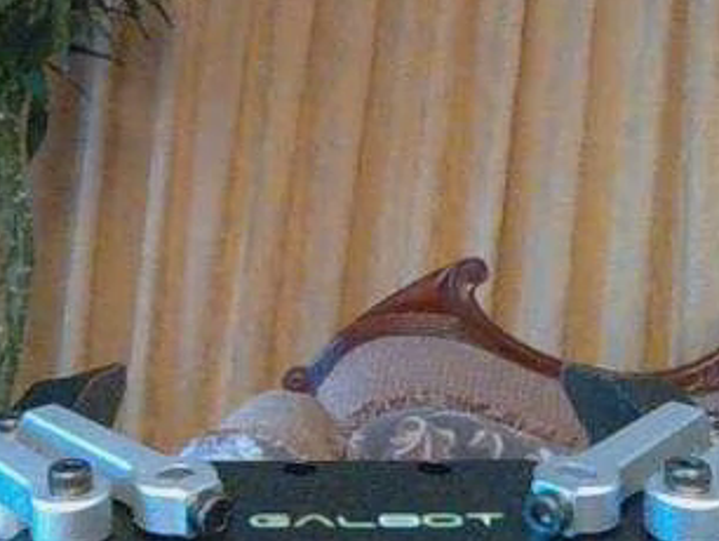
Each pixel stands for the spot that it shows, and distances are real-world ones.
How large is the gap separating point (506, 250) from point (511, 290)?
3.97 inches

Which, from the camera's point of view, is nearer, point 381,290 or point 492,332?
point 492,332

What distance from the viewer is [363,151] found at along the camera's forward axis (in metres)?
2.386

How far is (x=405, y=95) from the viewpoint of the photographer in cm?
235.6

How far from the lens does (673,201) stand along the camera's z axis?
7.540ft

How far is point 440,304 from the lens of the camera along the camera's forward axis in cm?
185.5

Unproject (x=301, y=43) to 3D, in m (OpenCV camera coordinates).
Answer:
(-0.151, -0.595, 2.377)

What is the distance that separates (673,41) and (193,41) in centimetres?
122.1

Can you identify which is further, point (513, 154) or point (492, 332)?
point (513, 154)

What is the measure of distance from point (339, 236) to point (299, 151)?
24.5cm

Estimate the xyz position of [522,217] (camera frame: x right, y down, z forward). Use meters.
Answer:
(0.407, -0.136, 2.352)

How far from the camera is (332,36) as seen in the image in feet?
7.776

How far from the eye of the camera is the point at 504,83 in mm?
2318

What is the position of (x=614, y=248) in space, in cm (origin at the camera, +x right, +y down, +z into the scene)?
(62.8, -6.0, 233.9)

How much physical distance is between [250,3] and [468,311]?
1077 millimetres

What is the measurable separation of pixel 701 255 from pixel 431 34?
2.790 ft

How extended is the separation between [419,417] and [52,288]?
1296 mm

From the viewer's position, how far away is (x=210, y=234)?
8.062ft

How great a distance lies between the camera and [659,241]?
2316mm

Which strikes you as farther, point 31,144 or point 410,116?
point 410,116

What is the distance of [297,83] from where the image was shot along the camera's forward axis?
2.386 meters
